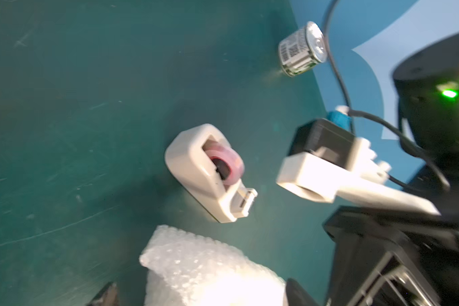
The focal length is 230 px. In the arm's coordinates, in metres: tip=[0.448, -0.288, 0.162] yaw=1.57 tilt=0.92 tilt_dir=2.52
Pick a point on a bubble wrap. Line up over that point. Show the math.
Bubble wrap: pixel (208, 283)
Spot straight below the gripper: (109, 234)
Gap right in the image ~ 0.051 m
Gap up in the image ~ -0.028 m
Image right, in the arm's axes = (cos(yaw), sin(yaw)) = (cos(1.57), sin(1.57)) = (0.001, 1.000)
Image up, in the arm's axes = (-sin(yaw), cos(yaw)) = (-1.000, 0.001)
Move = gap right * image right + gap up * image up = 0.051 * (0.001, 1.000) + (-0.028) * (-1.000, 0.001) = (0.028, 0.051) m
New position = tip + move = (0.448, -0.288) + (0.028, 0.051) = (0.476, -0.237) m
Distance to move = sqrt(0.028**2 + 0.051**2) = 0.058 m
Lined up before the move (within 0.02 m)? 0.058 >= 0.02, so no
